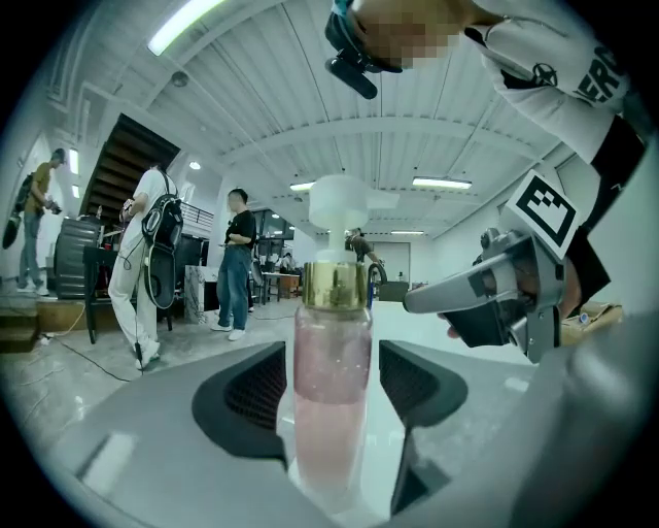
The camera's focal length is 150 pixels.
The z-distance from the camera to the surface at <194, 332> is 1.38 m.
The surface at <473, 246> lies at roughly 3.51 m from the camera.
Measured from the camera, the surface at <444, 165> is 2.14 m away.
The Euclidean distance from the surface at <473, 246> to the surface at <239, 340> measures 5.55 m.
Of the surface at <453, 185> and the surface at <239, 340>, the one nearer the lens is the surface at <239, 340>.
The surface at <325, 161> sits 2.50 m from the camera.
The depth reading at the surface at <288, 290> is 4.78 m.
